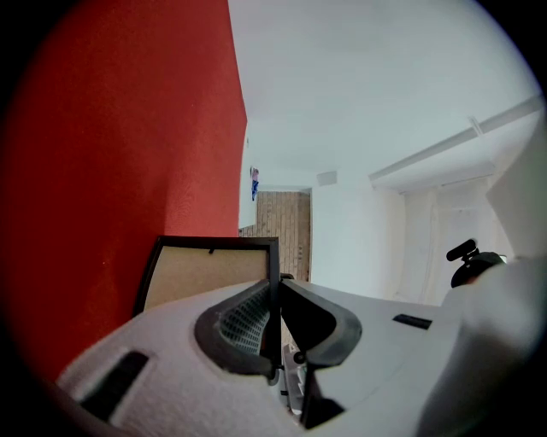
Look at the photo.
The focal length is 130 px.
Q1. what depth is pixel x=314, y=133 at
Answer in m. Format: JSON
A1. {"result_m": 0.729}

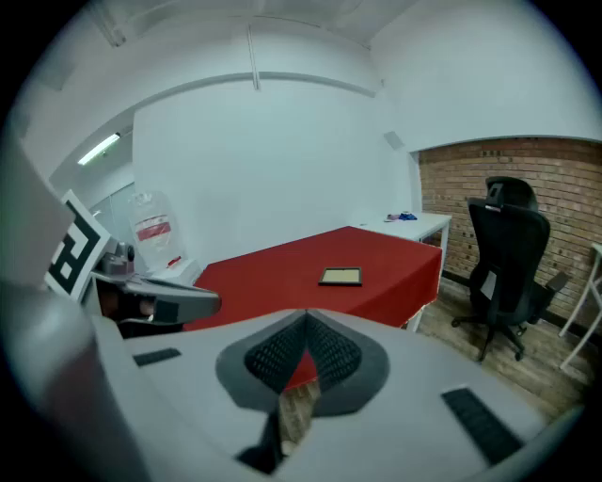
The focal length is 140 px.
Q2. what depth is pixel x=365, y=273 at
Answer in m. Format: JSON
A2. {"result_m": 0.521}

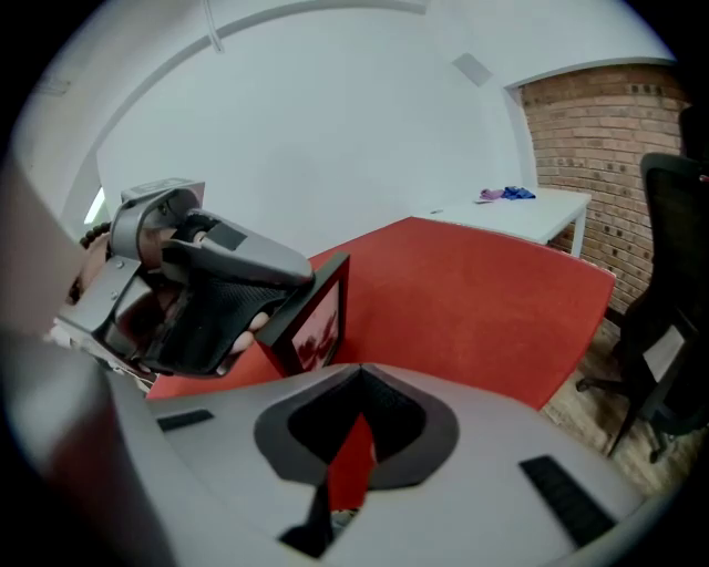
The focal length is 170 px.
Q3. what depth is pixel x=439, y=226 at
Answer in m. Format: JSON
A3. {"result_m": 0.550}

